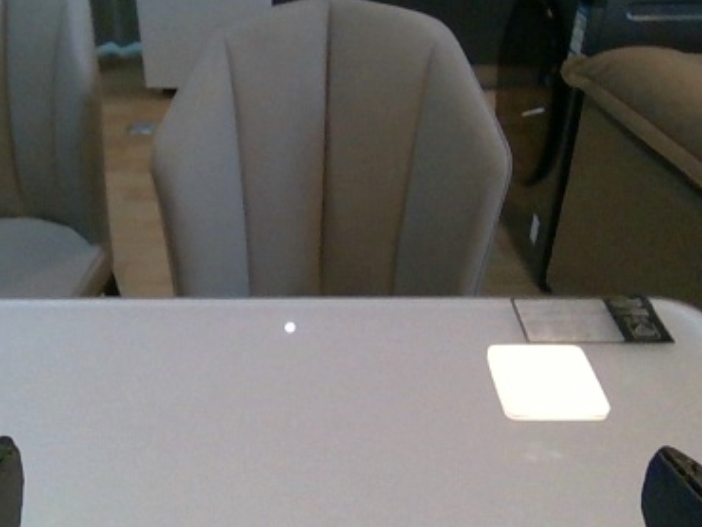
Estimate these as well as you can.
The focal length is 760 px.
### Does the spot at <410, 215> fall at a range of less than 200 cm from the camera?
Yes

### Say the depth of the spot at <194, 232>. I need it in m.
0.986 m

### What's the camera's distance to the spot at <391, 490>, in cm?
57.0 cm

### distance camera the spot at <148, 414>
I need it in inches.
24.9 in

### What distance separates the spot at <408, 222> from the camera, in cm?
103.2 cm

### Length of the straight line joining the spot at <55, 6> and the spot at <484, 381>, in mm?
905 mm

